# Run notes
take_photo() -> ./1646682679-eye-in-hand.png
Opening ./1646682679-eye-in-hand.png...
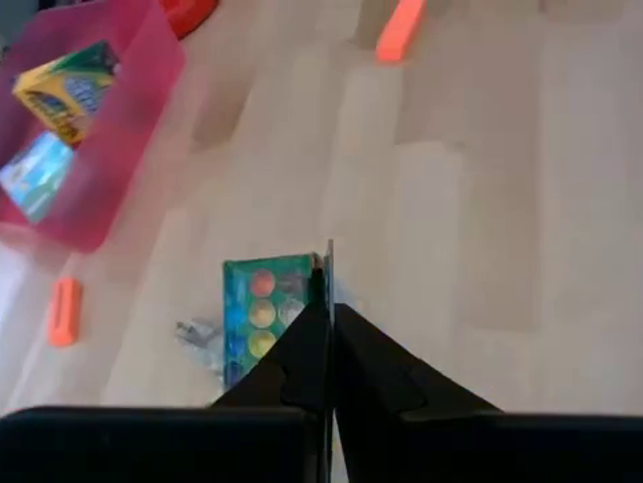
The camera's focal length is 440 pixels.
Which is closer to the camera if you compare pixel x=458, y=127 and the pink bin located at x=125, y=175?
pixel x=458, y=127
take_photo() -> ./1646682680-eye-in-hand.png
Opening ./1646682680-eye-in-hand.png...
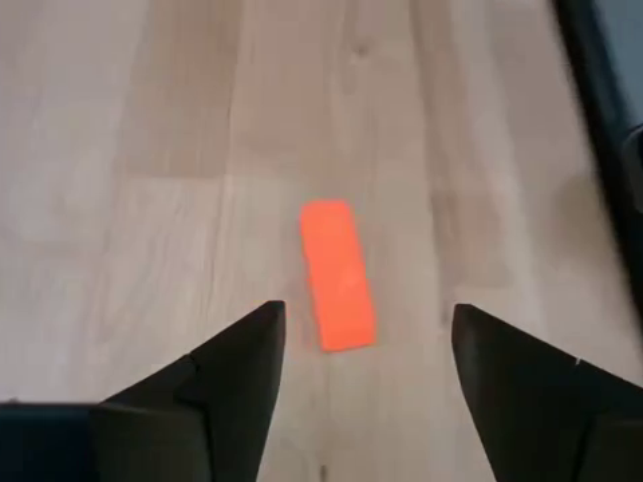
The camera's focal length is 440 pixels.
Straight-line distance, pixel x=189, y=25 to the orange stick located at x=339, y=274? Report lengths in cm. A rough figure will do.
15 cm
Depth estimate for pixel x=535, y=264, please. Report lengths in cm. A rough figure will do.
20 cm
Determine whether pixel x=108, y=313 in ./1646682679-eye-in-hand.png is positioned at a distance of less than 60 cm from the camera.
yes
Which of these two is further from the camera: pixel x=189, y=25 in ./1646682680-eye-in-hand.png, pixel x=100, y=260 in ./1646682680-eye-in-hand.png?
pixel x=189, y=25 in ./1646682680-eye-in-hand.png
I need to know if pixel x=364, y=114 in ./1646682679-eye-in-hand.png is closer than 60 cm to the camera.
yes
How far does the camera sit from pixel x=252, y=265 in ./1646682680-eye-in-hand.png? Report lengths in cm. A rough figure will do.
18 cm
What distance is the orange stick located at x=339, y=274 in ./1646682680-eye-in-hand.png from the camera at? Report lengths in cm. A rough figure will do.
18 cm
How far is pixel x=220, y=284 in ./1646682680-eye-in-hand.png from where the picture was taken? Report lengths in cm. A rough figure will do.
17 cm
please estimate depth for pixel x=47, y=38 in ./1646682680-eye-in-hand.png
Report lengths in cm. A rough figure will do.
21 cm
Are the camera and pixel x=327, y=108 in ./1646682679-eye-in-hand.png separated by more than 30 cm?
yes
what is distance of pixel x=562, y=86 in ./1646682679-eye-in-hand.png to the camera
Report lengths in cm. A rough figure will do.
31 cm
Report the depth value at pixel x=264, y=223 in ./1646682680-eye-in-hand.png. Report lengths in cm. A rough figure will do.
19 cm
